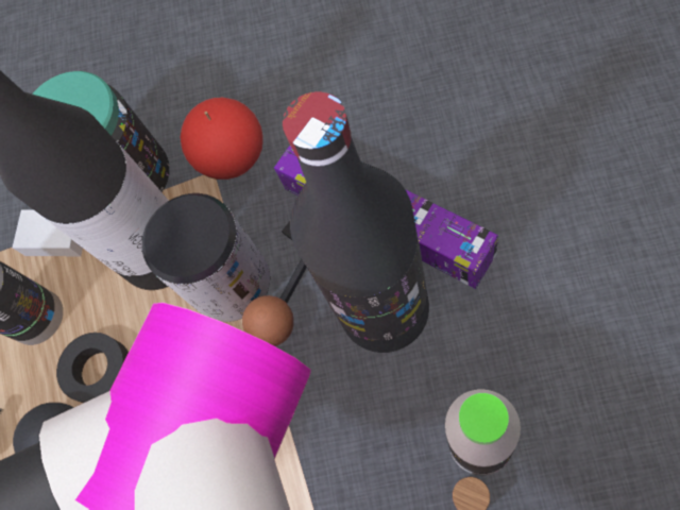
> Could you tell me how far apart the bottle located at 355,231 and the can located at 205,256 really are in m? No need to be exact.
approx. 0.17m
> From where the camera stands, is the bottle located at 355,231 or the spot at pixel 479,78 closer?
the bottle located at 355,231
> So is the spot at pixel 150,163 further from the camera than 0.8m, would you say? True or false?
false
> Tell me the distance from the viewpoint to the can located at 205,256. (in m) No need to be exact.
approx. 0.54m
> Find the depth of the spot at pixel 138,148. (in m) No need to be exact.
approx. 0.63m
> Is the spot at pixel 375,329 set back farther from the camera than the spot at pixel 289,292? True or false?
false
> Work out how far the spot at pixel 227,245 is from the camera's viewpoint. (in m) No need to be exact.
approx. 0.54m
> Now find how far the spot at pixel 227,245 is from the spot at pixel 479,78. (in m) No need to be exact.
approx. 0.30m
